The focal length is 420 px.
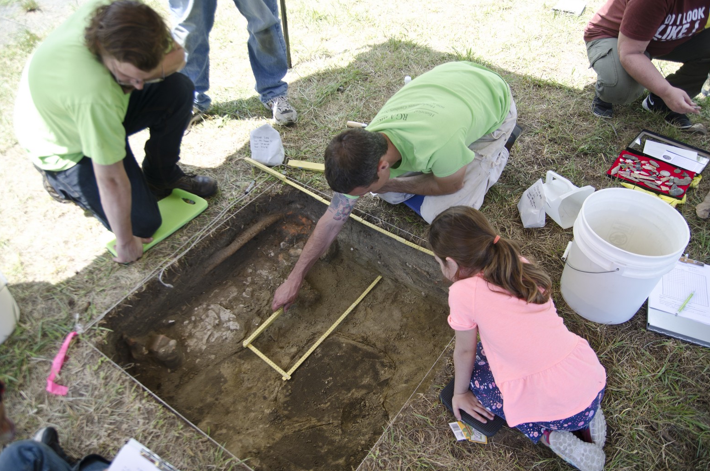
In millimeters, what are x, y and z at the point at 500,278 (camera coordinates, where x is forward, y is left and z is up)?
(1414, -489, -146)

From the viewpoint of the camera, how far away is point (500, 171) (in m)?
2.60

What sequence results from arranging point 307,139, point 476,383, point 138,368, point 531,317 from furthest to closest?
1. point 307,139
2. point 138,368
3. point 476,383
4. point 531,317

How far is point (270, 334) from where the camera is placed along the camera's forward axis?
96.7 inches

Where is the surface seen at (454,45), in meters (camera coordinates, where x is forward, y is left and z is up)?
(4.13, -0.98, 1.86)

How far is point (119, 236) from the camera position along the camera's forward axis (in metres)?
2.11

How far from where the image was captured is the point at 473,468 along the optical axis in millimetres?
1705

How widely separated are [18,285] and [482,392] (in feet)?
7.95

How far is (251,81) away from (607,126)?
2.96 m

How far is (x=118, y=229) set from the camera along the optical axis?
6.79ft

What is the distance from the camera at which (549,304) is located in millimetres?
1518

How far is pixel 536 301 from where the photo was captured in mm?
1465

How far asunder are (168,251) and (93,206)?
439 millimetres

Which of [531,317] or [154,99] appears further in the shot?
[154,99]

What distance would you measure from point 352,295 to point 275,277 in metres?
0.50

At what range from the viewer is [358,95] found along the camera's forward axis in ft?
11.5

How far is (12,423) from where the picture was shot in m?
1.81

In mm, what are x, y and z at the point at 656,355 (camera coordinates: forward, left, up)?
(2016, -1453, -577)

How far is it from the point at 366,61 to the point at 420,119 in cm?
219

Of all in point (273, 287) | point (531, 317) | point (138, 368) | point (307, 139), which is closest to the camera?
point (531, 317)

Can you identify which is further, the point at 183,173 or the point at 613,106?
the point at 613,106

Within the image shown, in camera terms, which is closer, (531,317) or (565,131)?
(531,317)

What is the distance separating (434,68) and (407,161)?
73 centimetres
